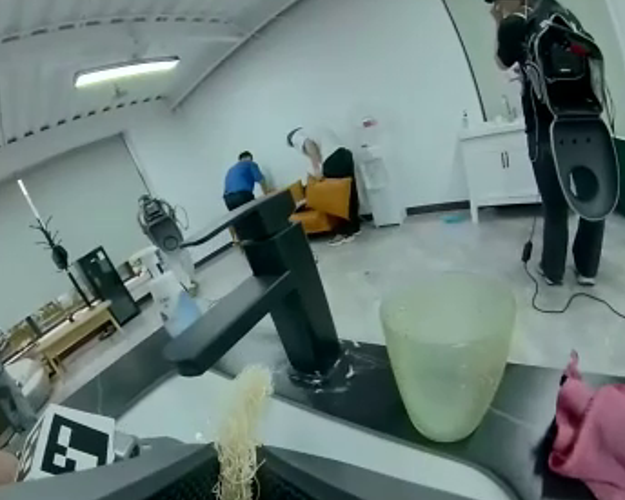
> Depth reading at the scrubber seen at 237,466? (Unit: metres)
Somewhere near 0.07 metres.
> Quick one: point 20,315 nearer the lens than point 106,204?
yep
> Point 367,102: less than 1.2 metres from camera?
nope
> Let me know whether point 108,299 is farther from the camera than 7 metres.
nope
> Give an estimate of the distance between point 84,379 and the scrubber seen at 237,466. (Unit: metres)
I get 2.95 metres.
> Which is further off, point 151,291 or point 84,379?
Farther: point 84,379
